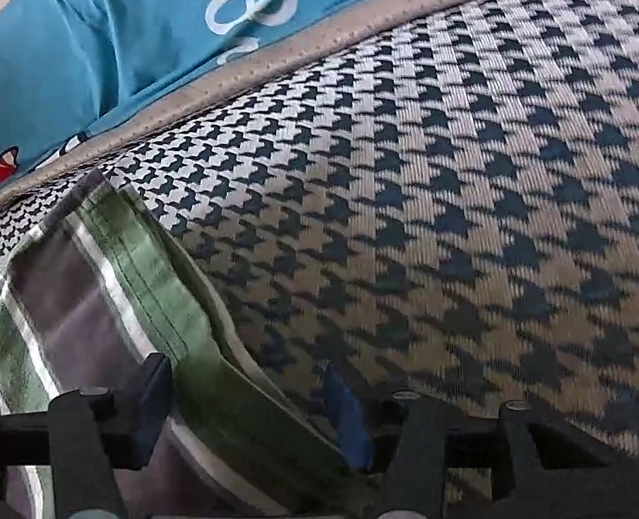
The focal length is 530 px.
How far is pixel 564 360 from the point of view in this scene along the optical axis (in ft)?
0.474

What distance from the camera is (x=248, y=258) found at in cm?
24.2

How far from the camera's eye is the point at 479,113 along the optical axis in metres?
0.231

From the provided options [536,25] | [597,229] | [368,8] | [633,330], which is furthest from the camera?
[368,8]

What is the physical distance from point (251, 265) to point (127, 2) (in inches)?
11.03

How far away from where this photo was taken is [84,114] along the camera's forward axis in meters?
0.438

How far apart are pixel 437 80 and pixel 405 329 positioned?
0.148 metres

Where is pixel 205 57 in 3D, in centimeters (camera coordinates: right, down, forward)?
(-8.7, -15.9, 38.9)

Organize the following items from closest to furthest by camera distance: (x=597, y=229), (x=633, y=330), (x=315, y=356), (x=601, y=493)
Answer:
(x=601, y=493) → (x=633, y=330) → (x=597, y=229) → (x=315, y=356)

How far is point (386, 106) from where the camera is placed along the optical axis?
26.7 cm

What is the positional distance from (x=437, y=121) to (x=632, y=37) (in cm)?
11.5

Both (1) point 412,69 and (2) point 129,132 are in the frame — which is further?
(2) point 129,132

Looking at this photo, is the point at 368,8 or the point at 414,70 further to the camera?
the point at 368,8

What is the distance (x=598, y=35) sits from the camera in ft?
0.740

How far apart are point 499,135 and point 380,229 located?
0.068 m

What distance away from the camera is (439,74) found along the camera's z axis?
26.6cm

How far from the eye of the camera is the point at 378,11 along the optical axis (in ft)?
1.082

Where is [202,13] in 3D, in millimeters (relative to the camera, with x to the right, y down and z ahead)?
(-86, -193, 375)

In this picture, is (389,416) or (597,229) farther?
(597,229)

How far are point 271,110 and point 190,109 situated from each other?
0.085 m

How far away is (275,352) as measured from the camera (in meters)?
0.201

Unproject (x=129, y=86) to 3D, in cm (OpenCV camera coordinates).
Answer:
(-15.8, -14.7, 41.1)

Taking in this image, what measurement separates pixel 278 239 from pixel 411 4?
19.4 cm
